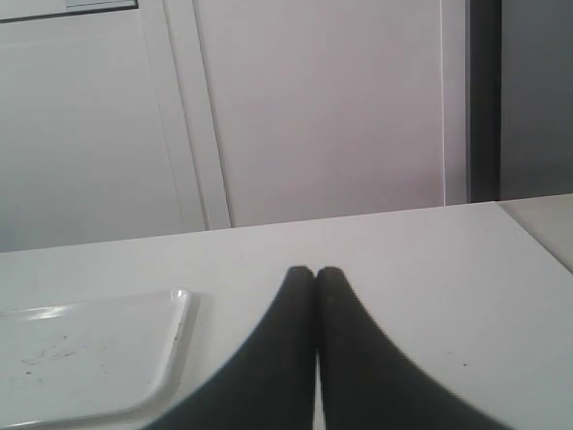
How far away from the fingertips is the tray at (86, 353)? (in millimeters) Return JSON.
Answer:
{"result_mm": 430}
